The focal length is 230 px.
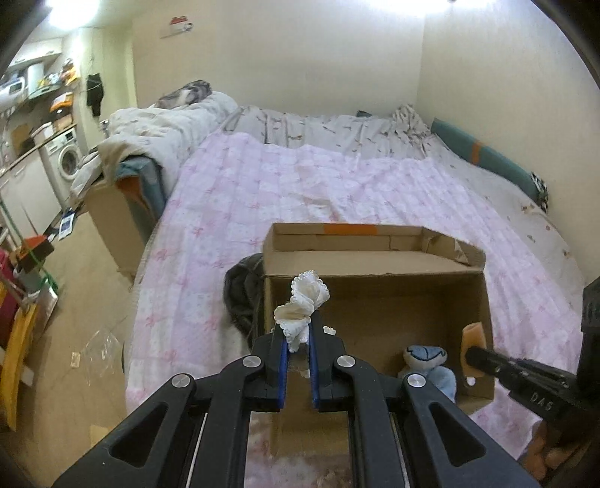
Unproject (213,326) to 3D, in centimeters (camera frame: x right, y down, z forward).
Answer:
(-12.9, 10.9, 32.6)

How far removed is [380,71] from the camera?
1.172m

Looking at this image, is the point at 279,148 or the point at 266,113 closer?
the point at 279,148

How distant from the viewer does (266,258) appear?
0.771ft

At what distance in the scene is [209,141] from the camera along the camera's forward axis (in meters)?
0.655

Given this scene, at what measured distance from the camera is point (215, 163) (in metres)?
0.592

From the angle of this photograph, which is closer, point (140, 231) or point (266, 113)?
point (140, 231)

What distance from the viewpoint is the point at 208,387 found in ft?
0.212

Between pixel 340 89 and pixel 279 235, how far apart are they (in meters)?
1.467

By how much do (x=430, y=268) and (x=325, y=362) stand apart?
22.3cm

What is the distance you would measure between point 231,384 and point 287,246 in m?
0.331

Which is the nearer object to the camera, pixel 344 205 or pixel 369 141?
pixel 344 205

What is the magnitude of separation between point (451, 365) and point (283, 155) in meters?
0.797

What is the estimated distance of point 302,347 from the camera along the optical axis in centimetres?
10.5

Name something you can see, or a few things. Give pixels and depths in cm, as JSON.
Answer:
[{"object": "white frilly scrunchie", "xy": [302, 308], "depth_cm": 11.1}, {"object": "open cardboard box", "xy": [375, 262], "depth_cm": 27.0}, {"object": "dark grey garment", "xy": [242, 296], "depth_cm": 33.1}]

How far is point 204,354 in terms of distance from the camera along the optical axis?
293 mm

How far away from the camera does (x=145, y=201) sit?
39.5 centimetres

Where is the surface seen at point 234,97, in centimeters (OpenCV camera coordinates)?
(-41.9, -105.0, 123.4)
